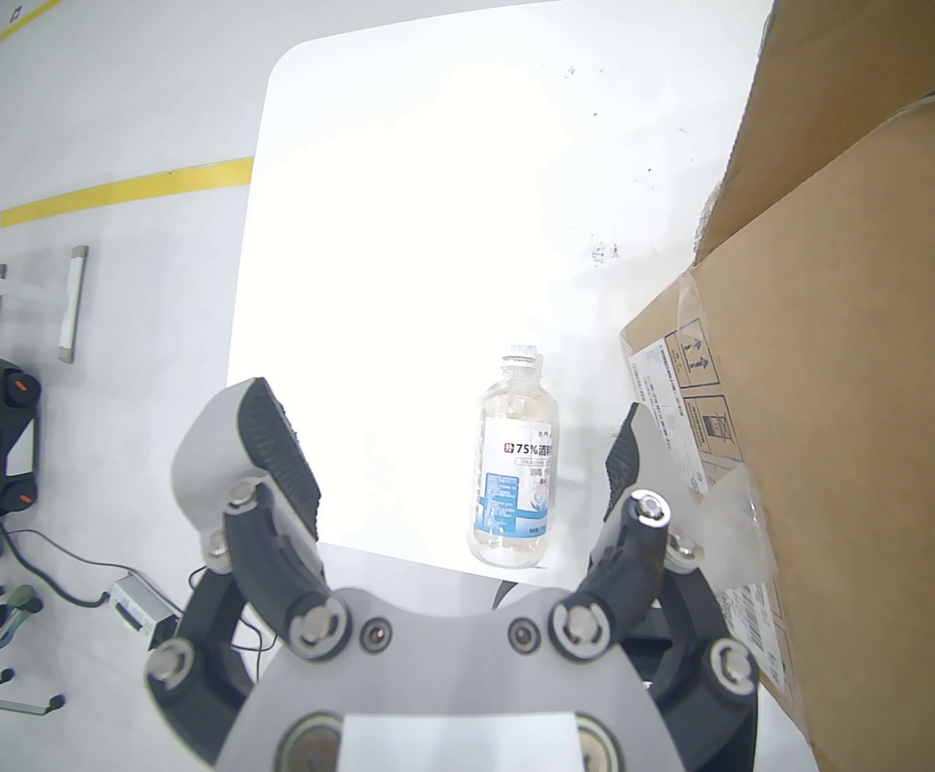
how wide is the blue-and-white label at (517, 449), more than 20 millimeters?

Yes

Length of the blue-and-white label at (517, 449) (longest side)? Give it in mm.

My estimate is 88 millimeters.

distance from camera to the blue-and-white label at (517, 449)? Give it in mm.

Somewhere near 269 millimeters.

